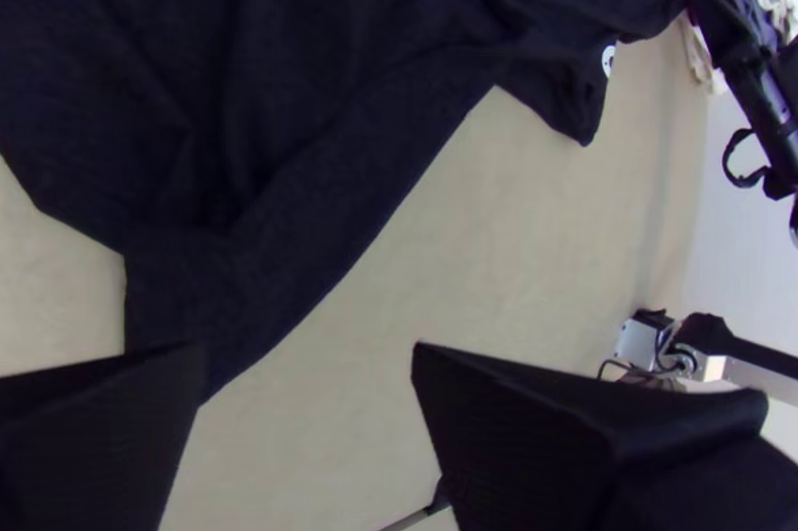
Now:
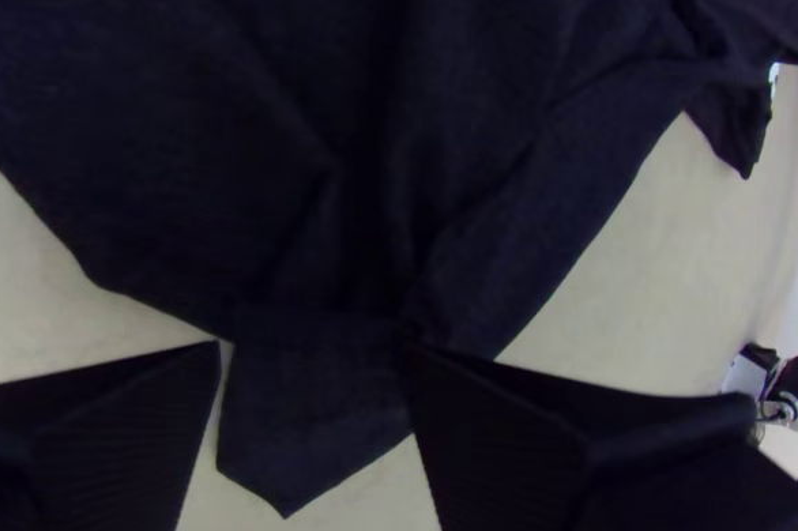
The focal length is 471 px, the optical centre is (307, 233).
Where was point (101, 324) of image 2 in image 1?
[41, 245]
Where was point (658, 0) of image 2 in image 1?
[462, 2]
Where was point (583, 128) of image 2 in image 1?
[388, 102]
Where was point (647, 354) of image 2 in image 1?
[508, 303]
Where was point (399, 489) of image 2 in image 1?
[281, 407]
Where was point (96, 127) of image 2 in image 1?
[45, 106]
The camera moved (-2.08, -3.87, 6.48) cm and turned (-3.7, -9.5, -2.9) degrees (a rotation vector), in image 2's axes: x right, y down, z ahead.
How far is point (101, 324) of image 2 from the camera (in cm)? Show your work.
In image 1: (41, 245)
Lens distortion: too large to triangulate
Depth by eye ≈ 12.8 cm
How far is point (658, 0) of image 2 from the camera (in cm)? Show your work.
In image 1: (462, 2)
Lens distortion: too large to triangulate
Depth by eye ≈ 14.2 cm
